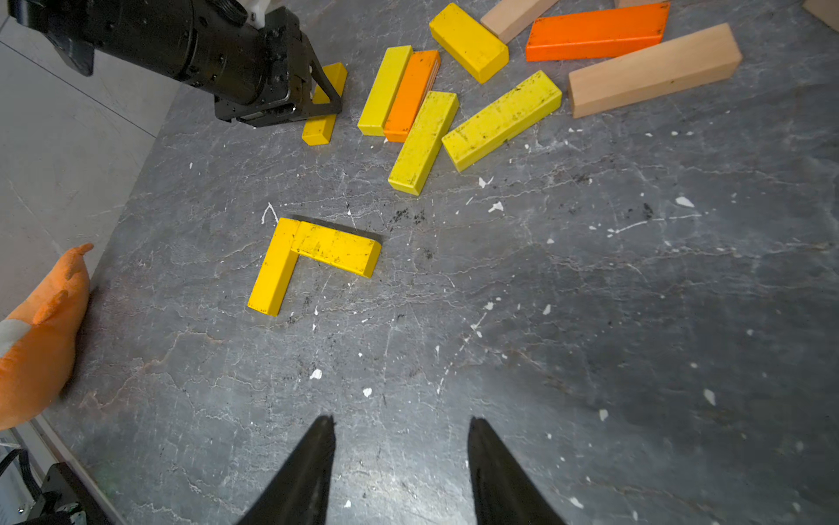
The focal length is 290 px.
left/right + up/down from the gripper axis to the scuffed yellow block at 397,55 It's 0.9 centimeters left and 13.0 centimeters up in the gripper's frame.
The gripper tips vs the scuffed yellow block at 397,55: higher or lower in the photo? The gripper tips are lower in the photo.
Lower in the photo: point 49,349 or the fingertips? The fingertips are lower in the photo.
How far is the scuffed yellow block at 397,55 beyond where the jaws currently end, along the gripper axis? Around 29.5 centimeters forward.
